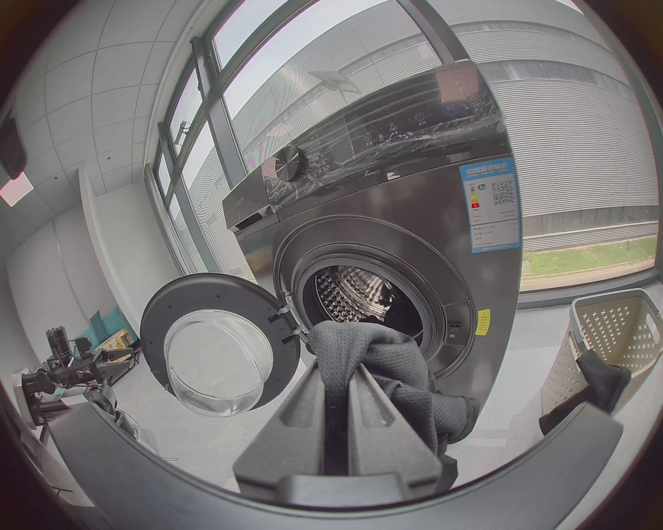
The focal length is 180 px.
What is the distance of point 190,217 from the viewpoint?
2.019m

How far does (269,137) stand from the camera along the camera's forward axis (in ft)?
3.312

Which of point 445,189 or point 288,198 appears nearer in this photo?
point 445,189

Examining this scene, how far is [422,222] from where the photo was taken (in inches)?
8.38

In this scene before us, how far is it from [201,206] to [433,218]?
2.457m

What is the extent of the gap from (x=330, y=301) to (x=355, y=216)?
1.112 feet

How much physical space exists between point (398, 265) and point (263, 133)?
1.312m

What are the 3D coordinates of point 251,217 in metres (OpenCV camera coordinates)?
(-0.179, -0.105, 0.371)

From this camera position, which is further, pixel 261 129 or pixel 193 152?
pixel 193 152

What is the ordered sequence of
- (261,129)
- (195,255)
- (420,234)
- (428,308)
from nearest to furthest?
(420,234) < (428,308) < (261,129) < (195,255)

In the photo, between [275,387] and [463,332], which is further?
[275,387]

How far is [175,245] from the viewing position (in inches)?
103.16

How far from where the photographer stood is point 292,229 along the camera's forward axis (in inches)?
13.01

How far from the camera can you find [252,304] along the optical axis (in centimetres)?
40.7

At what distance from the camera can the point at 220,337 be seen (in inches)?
14.77

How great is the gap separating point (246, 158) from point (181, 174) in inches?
62.98

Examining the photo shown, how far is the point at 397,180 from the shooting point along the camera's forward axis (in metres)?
0.203

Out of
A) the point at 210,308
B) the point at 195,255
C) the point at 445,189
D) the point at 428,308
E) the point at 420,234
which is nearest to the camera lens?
the point at 445,189

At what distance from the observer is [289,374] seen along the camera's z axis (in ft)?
1.558

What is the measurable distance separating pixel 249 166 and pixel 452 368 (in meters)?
1.603

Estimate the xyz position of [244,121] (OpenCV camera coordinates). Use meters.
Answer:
(-0.665, -1.085, 1.046)

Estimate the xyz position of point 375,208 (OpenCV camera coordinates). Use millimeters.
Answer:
(59, -76, 236)

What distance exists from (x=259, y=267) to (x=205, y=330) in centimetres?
21.0
